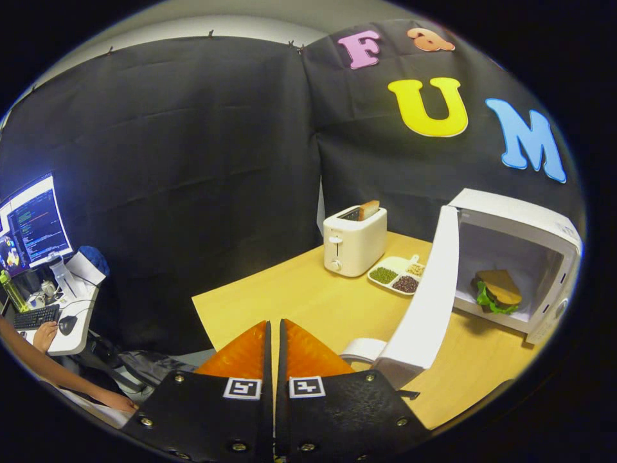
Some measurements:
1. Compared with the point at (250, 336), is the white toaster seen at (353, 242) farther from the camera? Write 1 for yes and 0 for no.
1
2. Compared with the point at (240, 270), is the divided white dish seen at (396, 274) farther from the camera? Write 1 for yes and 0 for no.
0
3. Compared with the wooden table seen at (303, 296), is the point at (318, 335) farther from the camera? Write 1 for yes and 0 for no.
0
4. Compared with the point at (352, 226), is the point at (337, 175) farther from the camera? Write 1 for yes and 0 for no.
1
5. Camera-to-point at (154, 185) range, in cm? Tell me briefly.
58.6 cm or so.
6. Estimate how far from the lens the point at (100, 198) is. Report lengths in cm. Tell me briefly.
Looks like 46.0 cm.
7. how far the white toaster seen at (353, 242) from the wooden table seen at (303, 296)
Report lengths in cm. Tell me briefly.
I get 18.9 cm.
